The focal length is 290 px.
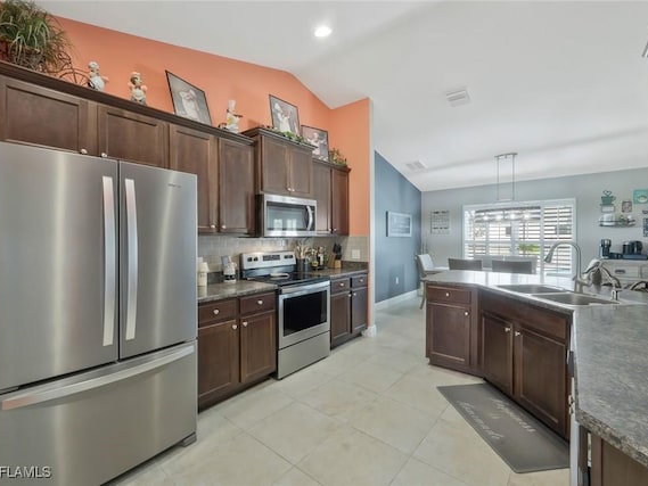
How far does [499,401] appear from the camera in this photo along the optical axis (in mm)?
2326

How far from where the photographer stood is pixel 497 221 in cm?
618

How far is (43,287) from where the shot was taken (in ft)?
4.61

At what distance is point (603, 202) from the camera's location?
510 cm

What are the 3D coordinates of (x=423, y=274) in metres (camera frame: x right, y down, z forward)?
(1.95, 0.62, 5.66)

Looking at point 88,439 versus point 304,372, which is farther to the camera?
point 304,372

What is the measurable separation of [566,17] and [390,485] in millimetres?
3705

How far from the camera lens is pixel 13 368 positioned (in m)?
1.35

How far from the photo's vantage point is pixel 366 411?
2.26m

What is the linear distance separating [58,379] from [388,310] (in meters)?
4.73

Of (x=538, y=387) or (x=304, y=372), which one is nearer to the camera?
(x=538, y=387)

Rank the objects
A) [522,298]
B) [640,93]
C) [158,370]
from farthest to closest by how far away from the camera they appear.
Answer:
[640,93] → [522,298] → [158,370]

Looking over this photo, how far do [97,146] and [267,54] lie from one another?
2051 millimetres

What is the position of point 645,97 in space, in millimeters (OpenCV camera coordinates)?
(3620, -1640, 3137)

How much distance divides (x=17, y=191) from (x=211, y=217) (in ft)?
4.57

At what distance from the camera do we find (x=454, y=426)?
2.03 m

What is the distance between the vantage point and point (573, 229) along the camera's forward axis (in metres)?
5.41

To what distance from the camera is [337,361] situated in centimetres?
321

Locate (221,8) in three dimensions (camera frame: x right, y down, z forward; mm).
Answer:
(-816, -1891, 2413)

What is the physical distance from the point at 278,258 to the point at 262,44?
89.6 inches

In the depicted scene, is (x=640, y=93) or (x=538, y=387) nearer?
(x=538, y=387)

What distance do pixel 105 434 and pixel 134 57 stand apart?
277 cm

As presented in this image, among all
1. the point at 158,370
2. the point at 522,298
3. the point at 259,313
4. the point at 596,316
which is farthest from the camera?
the point at 259,313
